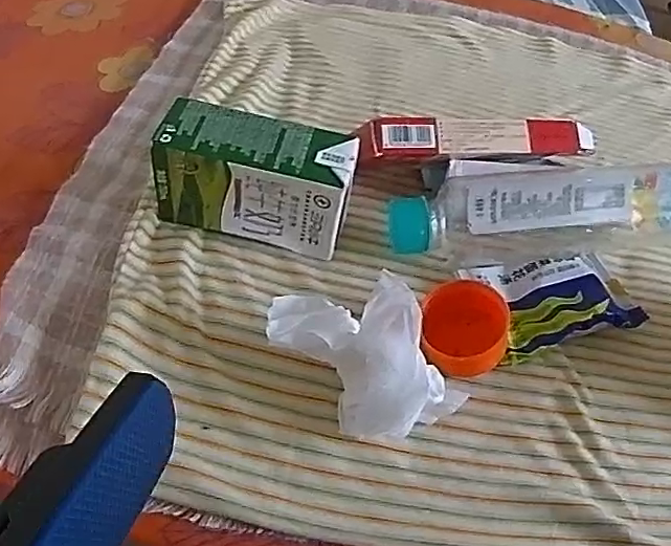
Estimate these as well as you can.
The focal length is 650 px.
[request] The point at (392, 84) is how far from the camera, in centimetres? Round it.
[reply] It's roughly 48 centimetres from the lens.
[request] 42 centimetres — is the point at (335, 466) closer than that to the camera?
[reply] yes
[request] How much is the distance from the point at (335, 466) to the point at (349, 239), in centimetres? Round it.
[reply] About 14 centimetres apart.
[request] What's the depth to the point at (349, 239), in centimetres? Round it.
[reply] Depth: 38 centimetres.
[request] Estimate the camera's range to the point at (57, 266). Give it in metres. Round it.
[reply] Its depth is about 0.34 metres.
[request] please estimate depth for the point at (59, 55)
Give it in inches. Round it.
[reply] Approximately 20 inches.
